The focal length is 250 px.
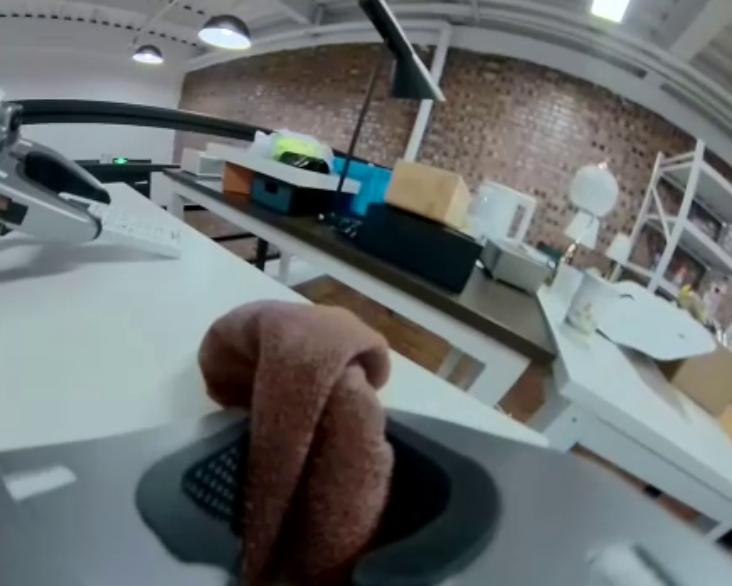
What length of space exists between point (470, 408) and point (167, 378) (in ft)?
0.630

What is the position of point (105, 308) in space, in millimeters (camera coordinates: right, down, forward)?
(-180, 14, 121)

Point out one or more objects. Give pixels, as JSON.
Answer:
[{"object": "brown cloth", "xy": [303, 436]}]

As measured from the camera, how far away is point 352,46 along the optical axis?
220.2 centimetres

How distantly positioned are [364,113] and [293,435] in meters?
0.562

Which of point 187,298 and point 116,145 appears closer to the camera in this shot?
point 187,298

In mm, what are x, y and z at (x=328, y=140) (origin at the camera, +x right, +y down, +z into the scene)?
(-390, -1803, 2692)

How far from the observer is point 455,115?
2047mm

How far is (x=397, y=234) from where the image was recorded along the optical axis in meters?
0.410

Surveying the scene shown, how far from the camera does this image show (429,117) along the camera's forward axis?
2.146 meters

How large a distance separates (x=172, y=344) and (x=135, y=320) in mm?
38

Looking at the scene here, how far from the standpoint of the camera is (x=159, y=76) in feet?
9.982

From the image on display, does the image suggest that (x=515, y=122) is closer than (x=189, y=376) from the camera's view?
No

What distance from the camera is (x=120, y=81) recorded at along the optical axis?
97.00 inches

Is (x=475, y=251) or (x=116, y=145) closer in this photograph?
(x=475, y=251)

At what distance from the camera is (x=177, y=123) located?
0.689m

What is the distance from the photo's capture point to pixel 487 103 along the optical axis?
6.202 feet

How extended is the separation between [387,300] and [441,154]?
2.315 m
